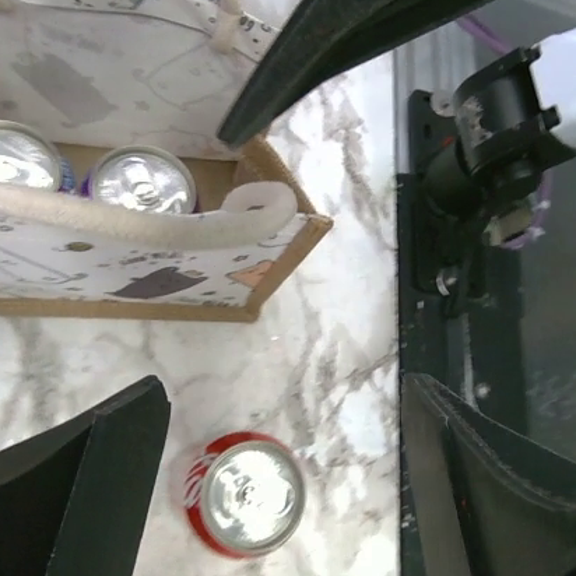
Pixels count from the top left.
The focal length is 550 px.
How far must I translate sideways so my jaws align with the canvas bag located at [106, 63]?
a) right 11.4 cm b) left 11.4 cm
b
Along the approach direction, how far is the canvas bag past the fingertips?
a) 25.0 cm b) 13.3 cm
a
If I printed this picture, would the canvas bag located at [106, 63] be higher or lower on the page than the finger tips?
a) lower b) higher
b
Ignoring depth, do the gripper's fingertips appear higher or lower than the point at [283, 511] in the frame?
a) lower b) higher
b
